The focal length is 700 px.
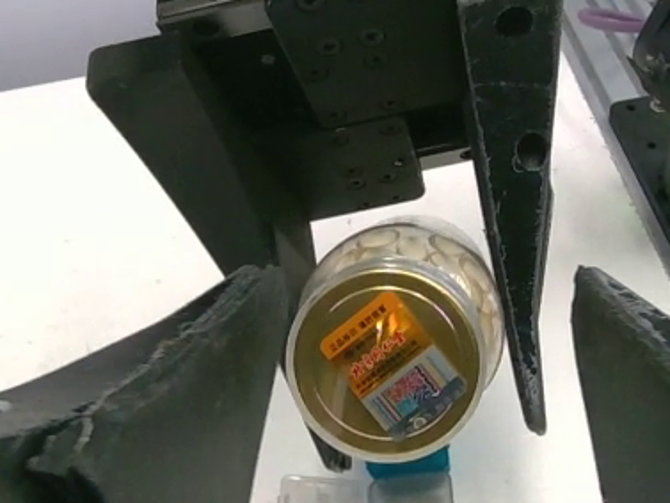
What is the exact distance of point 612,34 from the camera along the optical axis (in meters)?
0.531

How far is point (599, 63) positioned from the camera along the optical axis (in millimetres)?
514

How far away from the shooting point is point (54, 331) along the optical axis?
45.6 centimetres

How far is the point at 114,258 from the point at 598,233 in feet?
1.032

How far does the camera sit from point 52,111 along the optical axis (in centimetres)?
60.1

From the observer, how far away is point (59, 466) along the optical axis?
0.067 meters

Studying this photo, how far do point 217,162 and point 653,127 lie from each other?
386mm

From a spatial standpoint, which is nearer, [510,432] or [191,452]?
[191,452]

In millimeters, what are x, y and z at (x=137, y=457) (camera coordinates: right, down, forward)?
(-22, 23, 82)

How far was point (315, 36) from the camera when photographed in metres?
0.155

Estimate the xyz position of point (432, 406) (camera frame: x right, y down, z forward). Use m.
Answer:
(0.019, 0.030, 0.138)

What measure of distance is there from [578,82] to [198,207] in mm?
416

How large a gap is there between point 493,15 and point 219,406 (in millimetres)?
89

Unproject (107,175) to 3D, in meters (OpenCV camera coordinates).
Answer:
(-0.167, -0.058, 0.538)

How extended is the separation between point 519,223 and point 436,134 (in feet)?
0.168

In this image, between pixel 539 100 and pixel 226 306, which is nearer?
pixel 226 306

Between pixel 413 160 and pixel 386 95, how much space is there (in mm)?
32

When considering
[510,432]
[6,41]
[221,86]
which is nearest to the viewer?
[221,86]

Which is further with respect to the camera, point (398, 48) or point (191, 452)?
point (398, 48)

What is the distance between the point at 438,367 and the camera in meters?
0.136

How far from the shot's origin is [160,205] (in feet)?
1.660

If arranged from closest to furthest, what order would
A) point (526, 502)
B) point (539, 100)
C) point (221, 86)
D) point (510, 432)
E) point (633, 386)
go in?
point (633, 386) → point (539, 100) → point (221, 86) → point (526, 502) → point (510, 432)

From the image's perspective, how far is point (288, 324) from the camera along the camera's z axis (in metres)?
0.168
